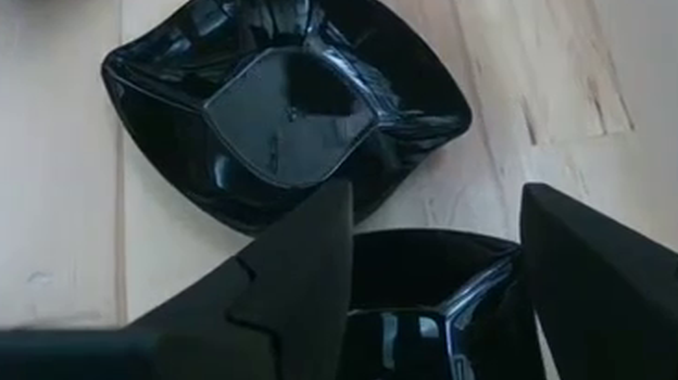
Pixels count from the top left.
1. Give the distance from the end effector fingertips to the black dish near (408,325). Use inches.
The black dish near (408,325) is 2.4 in away.
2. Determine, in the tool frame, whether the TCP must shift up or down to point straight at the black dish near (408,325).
Shift down.
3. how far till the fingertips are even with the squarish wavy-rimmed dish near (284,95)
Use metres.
0.077 m.
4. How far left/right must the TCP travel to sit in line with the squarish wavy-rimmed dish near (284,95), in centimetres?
4.0 cm to the left.
